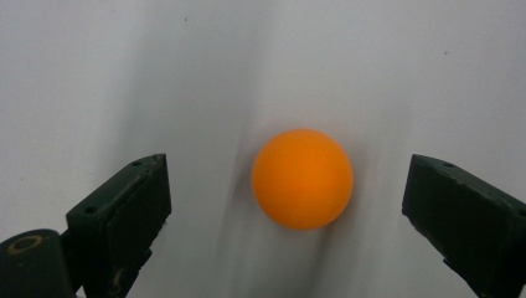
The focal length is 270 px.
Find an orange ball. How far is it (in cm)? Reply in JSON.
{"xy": [302, 169], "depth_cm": 9.8}
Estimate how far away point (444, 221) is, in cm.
7.5
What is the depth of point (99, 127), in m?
0.146
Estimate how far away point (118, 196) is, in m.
0.066
